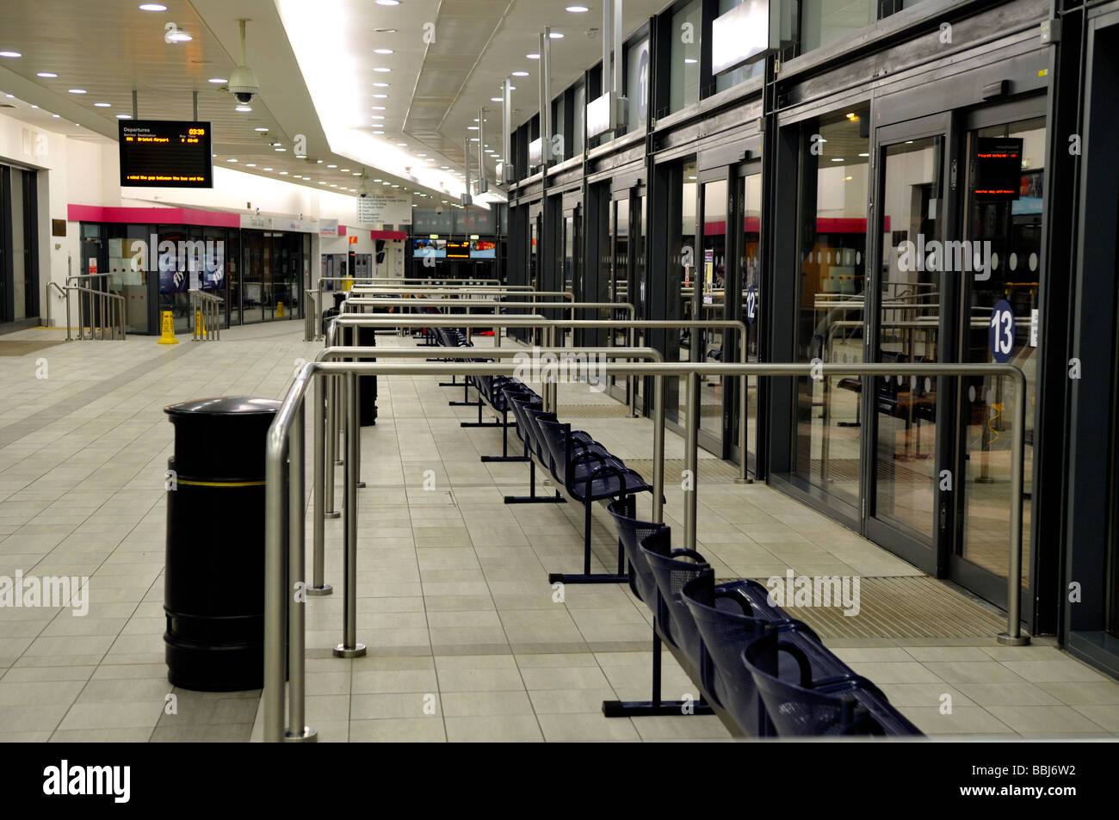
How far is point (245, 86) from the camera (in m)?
10.758
